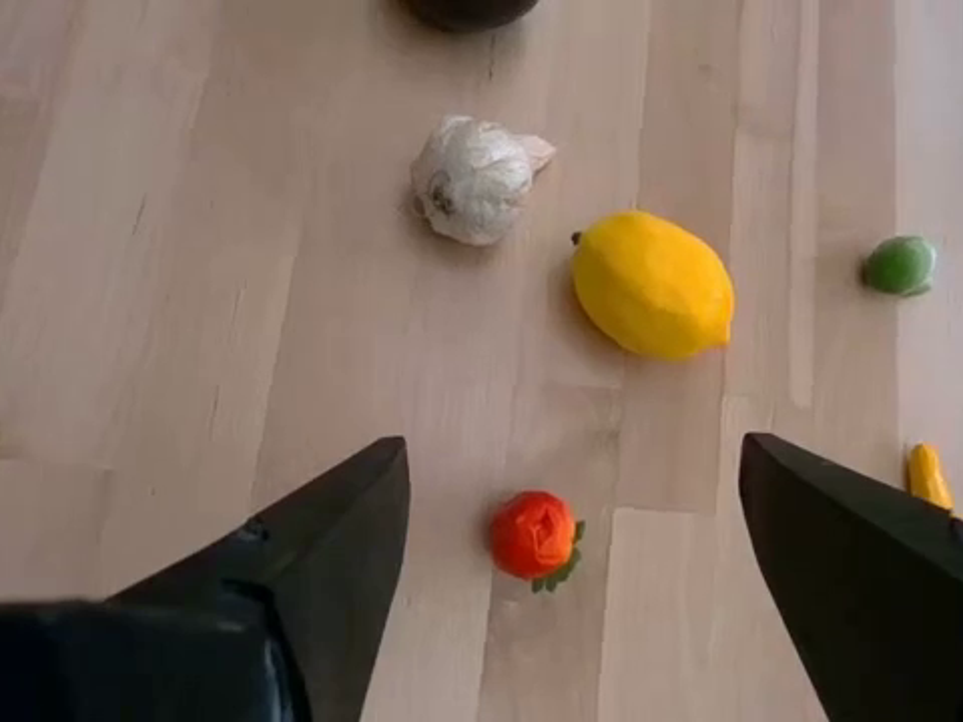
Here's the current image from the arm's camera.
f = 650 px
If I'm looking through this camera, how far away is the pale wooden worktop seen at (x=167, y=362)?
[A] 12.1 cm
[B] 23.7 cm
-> B
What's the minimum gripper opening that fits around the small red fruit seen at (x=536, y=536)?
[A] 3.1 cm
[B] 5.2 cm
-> A
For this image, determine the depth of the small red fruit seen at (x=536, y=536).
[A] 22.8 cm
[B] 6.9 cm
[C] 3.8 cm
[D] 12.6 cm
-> A
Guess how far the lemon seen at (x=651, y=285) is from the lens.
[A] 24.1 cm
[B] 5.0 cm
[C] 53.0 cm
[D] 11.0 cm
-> A
